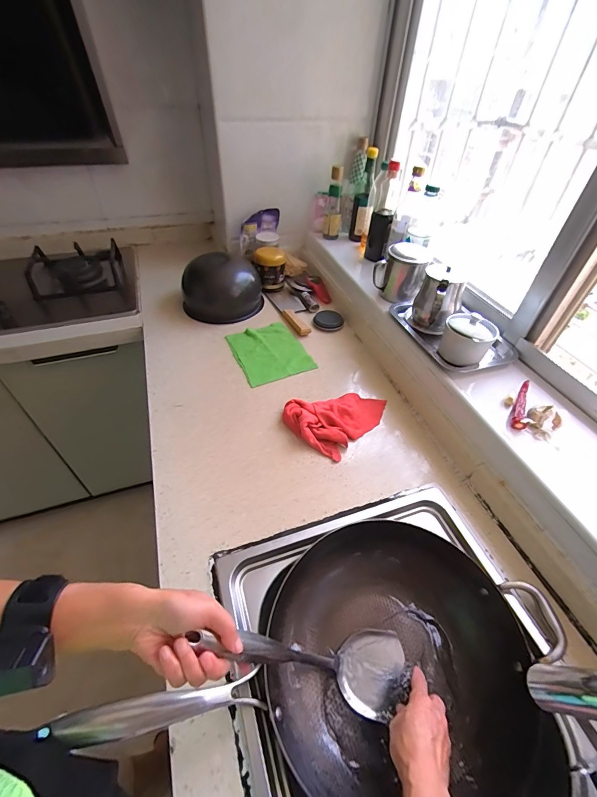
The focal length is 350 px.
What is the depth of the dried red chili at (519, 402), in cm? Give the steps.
Opposite edges: (523, 381), (521, 431)
Physical size ≈ 8.5 cm
Size in the image = √((523 − 521)² + (431 − 381)²) = 50 px
Distance = focal length × physical size / size in the image = 350 × 8.5 / 50 = 59.5 cm
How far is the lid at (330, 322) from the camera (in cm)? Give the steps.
Opposite edges: (312, 320), (344, 320)
Physical size ≈ 8.5 cm
Size in the image = 344 − 312 = 32 px
Distance = focal length × physical size / size in the image = 350 × 8.5 / 32 = 93.0 cm
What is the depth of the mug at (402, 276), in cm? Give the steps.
Opposite edges: (411, 242), (386, 301)
Physical size ≈ 15.4 cm
Size in the image = √((411 − 386)² + (301 − 242)²) = 64 px
Distance = focal length × physical size / size in the image = 350 × 15.4 / 64 = 84.2 cm
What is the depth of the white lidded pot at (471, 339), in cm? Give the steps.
Opposite edges: (440, 339), (499, 339)
Physical size ≈ 11.3 cm
Size in the image = 499 − 440 = 59 px
Distance = focal length × physical size / size in the image = 350 × 11.3 / 59 = 67.0 cm
